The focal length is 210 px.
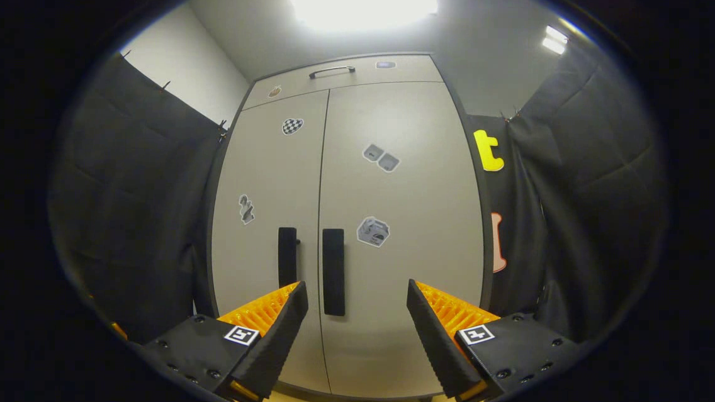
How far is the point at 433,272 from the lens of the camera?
0.258 m

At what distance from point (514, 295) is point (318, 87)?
1174mm

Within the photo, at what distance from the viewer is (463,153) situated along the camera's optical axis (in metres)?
0.291

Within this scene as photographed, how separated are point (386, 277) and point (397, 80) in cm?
43.9

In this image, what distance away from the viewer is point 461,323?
7.7 cm

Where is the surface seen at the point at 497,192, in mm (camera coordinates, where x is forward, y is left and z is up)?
(812, -674, 46)

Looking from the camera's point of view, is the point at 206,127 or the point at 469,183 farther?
the point at 206,127

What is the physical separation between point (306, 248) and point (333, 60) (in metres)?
0.539

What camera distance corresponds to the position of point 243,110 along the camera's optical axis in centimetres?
42.7

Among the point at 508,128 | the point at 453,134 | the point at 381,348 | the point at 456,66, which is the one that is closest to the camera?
the point at 381,348

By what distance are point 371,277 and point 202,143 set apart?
4.693 feet

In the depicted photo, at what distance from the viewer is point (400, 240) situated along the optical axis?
281 mm

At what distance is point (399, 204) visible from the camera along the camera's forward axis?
293 millimetres

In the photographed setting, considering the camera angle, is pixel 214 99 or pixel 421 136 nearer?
pixel 421 136

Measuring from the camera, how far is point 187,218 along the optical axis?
84.7 cm

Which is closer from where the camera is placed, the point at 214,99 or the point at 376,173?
the point at 376,173

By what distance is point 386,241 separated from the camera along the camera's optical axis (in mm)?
284

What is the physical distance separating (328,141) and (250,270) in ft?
0.985

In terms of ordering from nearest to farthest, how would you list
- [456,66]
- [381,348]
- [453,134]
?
1. [381,348]
2. [453,134]
3. [456,66]

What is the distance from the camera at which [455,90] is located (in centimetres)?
33.1

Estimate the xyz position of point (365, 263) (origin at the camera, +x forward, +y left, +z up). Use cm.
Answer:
(28.2, -1.1, -10.4)

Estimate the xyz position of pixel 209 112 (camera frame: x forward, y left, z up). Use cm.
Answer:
(113.8, 117.0, 78.2)

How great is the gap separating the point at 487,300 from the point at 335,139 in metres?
0.396
